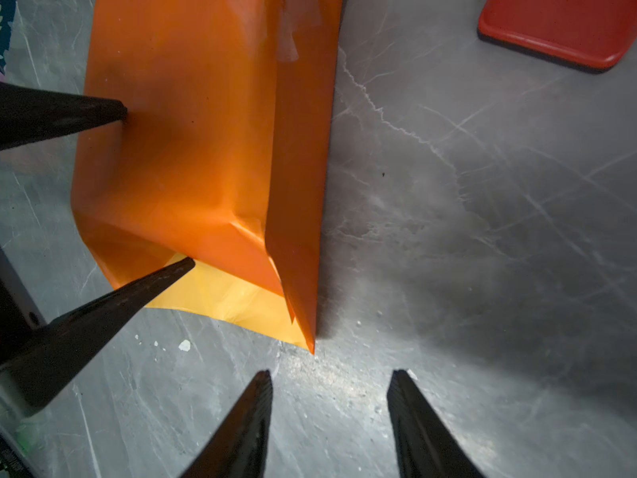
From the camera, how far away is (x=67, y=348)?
0.368ft

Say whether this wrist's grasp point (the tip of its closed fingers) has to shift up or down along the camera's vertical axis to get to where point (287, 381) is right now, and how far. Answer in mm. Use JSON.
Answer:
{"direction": "down", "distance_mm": 40}

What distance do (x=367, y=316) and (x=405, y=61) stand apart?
142mm

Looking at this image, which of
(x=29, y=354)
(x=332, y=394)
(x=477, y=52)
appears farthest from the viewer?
(x=332, y=394)

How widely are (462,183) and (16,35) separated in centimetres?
65.2

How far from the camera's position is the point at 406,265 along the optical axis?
147 mm

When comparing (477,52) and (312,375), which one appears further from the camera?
(312,375)

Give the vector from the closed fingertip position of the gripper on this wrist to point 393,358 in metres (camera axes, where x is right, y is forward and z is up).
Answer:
(0.039, 0.053, -0.014)

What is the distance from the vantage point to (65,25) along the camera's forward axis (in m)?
0.348

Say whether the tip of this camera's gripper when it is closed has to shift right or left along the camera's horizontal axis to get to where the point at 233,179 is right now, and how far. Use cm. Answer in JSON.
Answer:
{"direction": "left", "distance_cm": 3.6}

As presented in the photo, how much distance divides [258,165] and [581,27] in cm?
14.1

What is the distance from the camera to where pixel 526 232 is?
4.85 inches

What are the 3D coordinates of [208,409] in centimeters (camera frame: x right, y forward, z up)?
(-8.2, 20.8, -12.0)

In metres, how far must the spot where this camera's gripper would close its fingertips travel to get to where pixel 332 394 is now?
0.080

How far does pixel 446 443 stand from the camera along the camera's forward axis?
0.226ft

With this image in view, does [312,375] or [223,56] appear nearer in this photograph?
[223,56]

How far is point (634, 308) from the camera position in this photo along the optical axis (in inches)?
4.17

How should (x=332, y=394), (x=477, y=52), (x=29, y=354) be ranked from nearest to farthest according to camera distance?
1. (x=29, y=354)
2. (x=477, y=52)
3. (x=332, y=394)

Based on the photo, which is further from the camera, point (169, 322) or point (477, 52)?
point (169, 322)

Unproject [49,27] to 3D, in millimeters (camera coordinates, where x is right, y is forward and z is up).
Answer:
(-362, 368, 267)

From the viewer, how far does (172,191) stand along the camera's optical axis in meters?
0.120

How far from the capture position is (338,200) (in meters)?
0.167

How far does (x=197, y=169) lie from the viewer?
11.4 cm

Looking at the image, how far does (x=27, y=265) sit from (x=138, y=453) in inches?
11.13

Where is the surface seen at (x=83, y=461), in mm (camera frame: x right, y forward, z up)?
(-230, 278, -202)

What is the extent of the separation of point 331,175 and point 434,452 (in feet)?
0.450

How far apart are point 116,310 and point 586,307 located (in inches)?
8.21
